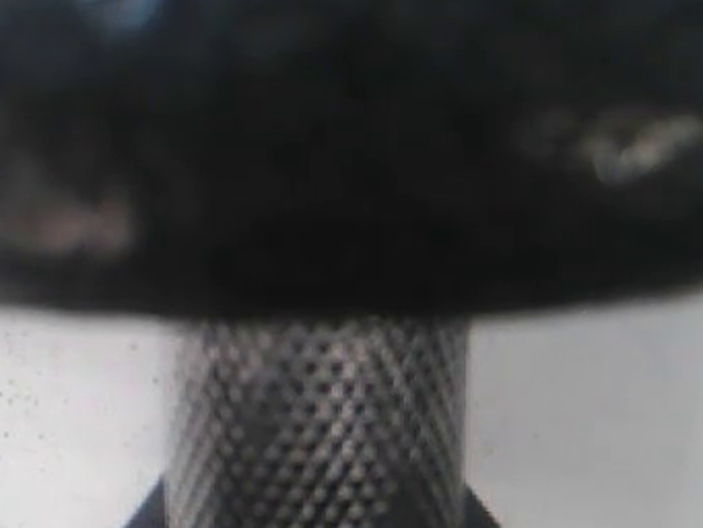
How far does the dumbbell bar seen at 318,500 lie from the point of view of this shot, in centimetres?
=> 8.3 centimetres.
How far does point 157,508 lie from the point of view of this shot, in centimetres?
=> 10.0 centimetres.
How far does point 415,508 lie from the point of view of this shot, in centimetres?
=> 8.6 centimetres.
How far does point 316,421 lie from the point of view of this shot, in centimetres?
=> 8.3 centimetres.
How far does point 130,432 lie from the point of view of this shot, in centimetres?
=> 15.1 centimetres.
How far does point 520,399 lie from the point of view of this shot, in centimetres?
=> 15.3 centimetres.
